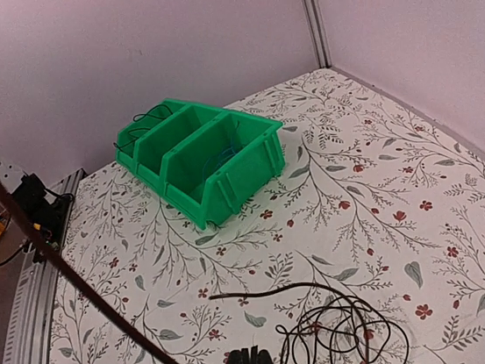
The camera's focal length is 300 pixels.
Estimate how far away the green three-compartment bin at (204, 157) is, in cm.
49.0
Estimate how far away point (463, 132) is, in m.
0.399
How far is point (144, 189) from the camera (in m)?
0.552
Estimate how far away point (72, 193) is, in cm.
66.0
